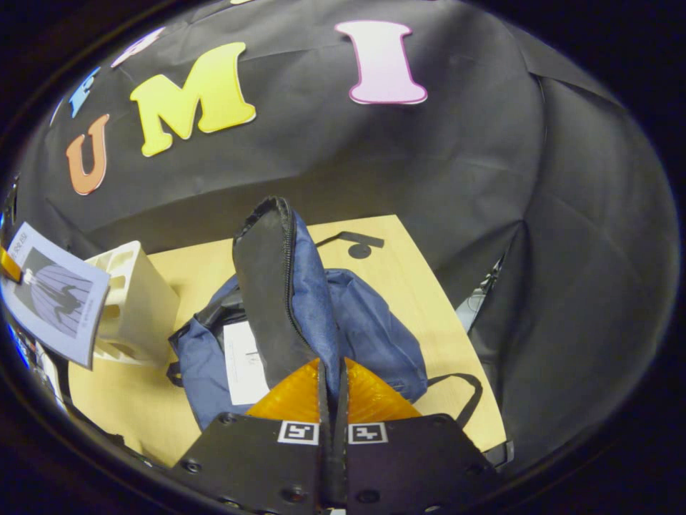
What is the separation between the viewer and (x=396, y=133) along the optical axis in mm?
472

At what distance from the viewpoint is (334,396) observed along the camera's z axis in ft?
0.314

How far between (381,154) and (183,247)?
67.9 cm

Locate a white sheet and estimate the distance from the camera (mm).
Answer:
[244, 362], 315 mm

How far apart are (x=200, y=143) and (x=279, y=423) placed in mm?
647

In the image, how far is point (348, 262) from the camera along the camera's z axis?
54.6 cm

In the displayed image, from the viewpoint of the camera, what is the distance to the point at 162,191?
505mm

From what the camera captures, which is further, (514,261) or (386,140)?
(514,261)

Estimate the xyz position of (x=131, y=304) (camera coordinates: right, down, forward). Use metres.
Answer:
(-0.378, 0.083, 0.284)

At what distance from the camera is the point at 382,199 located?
2.052ft

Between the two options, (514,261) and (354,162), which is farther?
(514,261)

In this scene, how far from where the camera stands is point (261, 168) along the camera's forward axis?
1.672 ft

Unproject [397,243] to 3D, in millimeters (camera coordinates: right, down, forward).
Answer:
(139, -42, 588)

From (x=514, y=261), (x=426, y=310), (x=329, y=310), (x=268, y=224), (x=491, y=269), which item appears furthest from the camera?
(x=491, y=269)

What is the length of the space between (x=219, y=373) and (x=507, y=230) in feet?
2.863

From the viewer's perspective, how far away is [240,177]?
20.37 inches

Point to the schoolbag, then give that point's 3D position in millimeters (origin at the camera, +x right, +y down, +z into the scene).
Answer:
[364, 329], at (34, 119, 332)

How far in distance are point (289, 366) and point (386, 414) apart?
8.4 cm

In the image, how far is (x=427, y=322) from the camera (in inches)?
15.60
